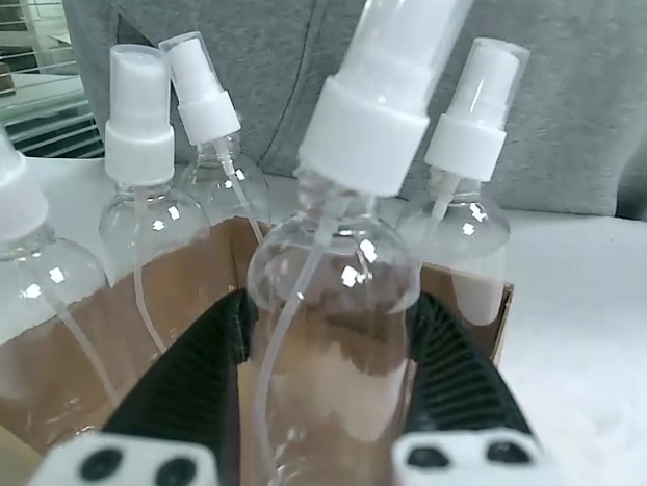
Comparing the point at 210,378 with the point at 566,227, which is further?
the point at 566,227

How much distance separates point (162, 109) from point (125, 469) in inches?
4.69

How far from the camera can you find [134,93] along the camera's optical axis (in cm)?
14.6

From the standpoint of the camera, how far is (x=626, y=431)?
201mm

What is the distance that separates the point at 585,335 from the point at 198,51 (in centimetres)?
24.2

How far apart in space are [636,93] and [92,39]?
343 millimetres

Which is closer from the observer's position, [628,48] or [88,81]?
[628,48]

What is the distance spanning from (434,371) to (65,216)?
373mm

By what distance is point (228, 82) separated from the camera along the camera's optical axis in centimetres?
31.5

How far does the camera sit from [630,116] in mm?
253

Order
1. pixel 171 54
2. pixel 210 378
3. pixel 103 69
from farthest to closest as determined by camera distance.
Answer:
pixel 103 69 → pixel 171 54 → pixel 210 378

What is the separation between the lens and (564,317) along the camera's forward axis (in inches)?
10.64

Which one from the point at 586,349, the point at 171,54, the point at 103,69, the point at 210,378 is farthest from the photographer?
the point at 103,69

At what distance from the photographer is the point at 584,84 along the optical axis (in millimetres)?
239

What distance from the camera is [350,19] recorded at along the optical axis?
0.769 ft

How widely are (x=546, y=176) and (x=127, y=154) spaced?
0.868 ft

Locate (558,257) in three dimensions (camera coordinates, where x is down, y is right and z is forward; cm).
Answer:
(1.0, 16.5, 32.8)

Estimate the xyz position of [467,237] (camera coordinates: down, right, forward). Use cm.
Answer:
(-0.2, 5.2, 16.8)

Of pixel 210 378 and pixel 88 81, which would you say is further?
pixel 88 81

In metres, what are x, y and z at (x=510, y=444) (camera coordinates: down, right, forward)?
(0.033, 0.030, 0.076)

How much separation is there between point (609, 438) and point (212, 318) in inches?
7.10

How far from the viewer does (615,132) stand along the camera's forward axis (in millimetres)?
266

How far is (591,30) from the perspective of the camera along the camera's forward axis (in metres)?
0.21
